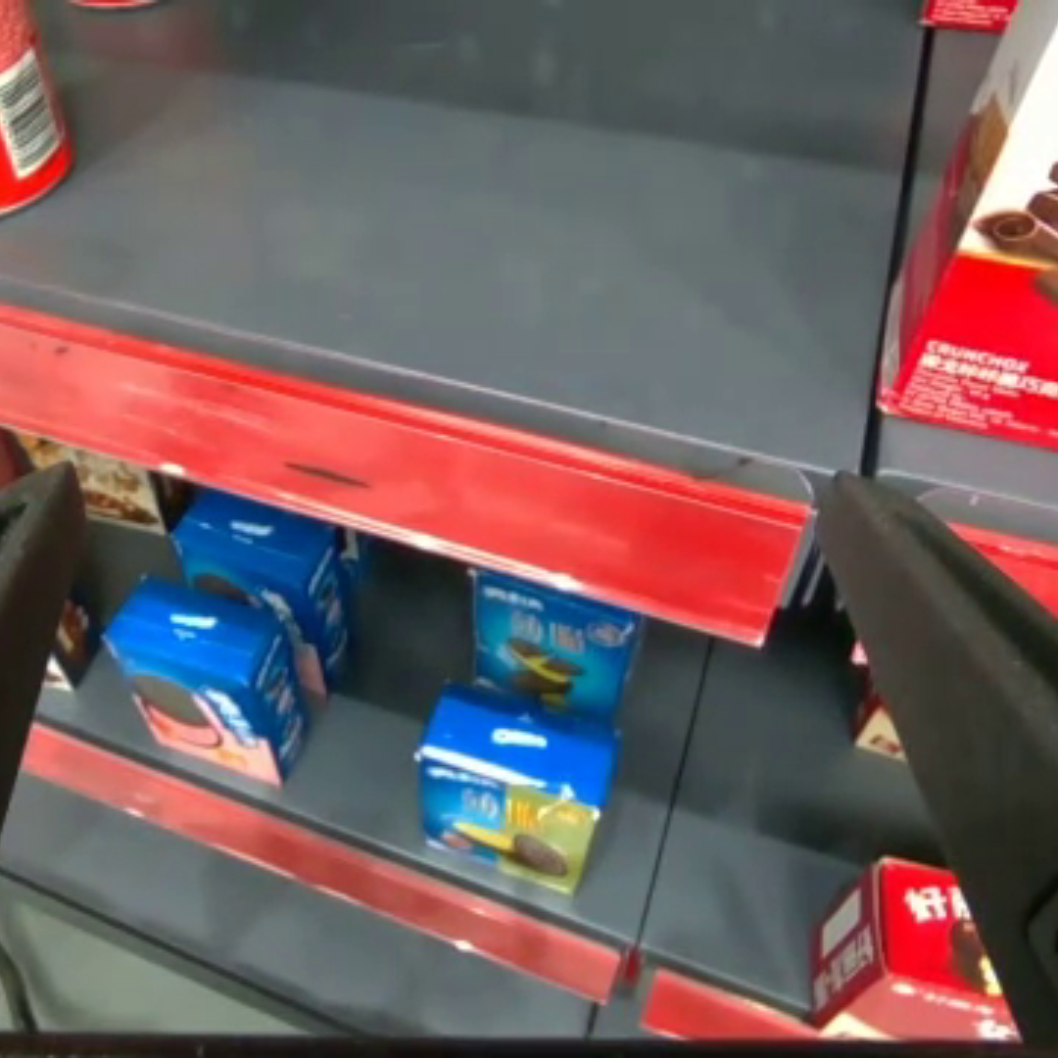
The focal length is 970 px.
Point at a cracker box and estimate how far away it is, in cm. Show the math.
Position in the image: (515, 762)
Opposite edges: (418, 752), (602, 813)
Apparent size = √((602 - 418)² + (813 - 752)²) = 194 px
True size ≈ 9.8 cm
Depth = focal length × true size / apparent size = 970 × 9.8 / 194 = 49.0 cm
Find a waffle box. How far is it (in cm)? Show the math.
Position in the image: (195, 645)
Opposite edges: (107, 639), (306, 711)
Apparent size = √((306 - 107)² + (711 - 639)²) = 212 px
True size ≈ 13.4 cm
Depth = focal length × true size / apparent size = 970 × 13.4 / 212 = 61.3 cm
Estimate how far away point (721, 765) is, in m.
0.617
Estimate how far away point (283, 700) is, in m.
0.597
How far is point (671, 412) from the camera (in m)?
0.249
